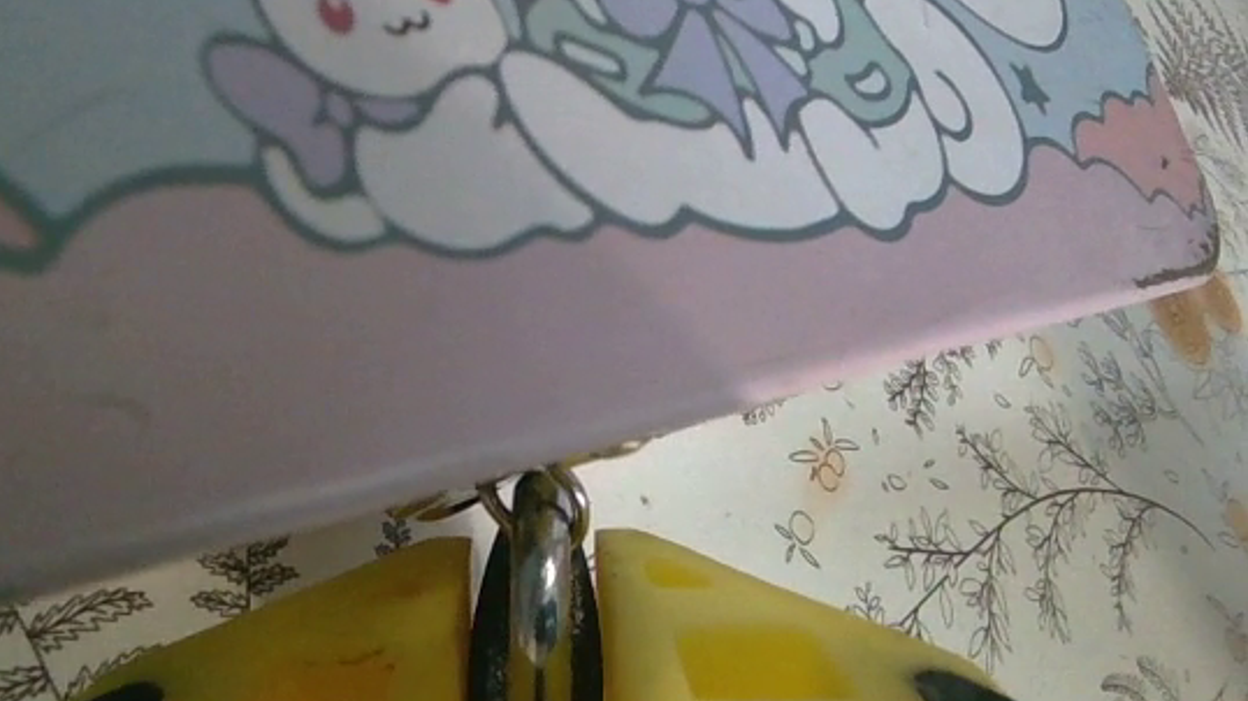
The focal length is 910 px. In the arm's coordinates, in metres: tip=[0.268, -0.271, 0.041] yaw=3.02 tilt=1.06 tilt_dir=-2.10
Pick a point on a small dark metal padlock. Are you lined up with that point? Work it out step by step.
Small dark metal padlock: pixel (537, 678)
Going straight down, the gripper lands at: (417, 603)
Offset right in the image ≈ -0.011 m (measured parallel to the ground, though from here the point appears right of the landing spot)
Offset up in the image ≈ -0.010 m
Image right, in the arm's axes = (cos(yaw), sin(yaw)) = (cos(3.02), sin(3.02)) = (-0.993, 0.121)
Image up, in the arm's axes = (-sin(yaw), cos(yaw)) = (-0.121, -0.993)
Move = offset right × image right + offset up × image up = -0.011 × (-0.993, 0.121) + (-0.010) × (-0.121, -0.993) = (0.012, 0.009) m
New position = tip + move = (0.268, -0.271) + (0.012, 0.009) = (0.280, -0.262) m
Distance to move = √(0.012² + 0.009²) = 0.015 m
Lined up (within 0.02 m)? 0.015 < 0.02, so yes
